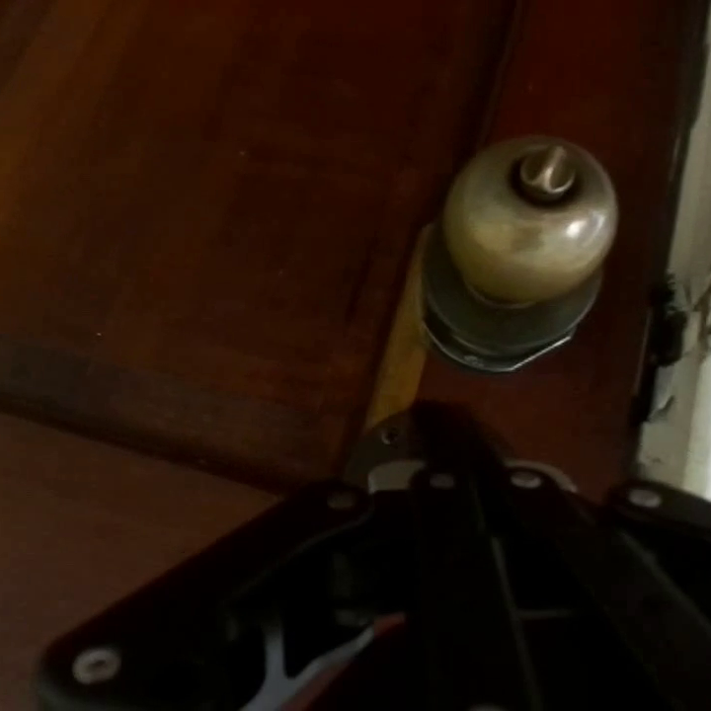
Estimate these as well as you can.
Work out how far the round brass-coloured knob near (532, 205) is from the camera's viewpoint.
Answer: 210 mm
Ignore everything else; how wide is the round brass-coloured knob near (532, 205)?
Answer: 50 mm
